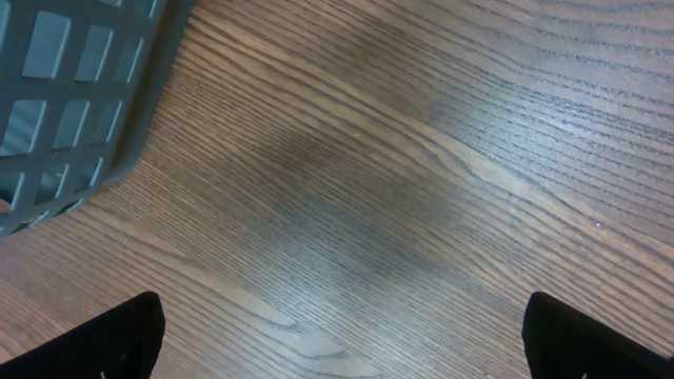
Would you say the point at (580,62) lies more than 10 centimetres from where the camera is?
Yes.
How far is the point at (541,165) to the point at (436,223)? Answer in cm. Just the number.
6.7
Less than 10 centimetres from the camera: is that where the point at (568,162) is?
No.
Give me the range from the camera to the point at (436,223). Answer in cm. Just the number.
21.0
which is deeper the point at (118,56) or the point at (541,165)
point at (541,165)
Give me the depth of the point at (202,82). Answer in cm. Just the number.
22.4
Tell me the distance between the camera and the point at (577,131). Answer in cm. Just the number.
18.5
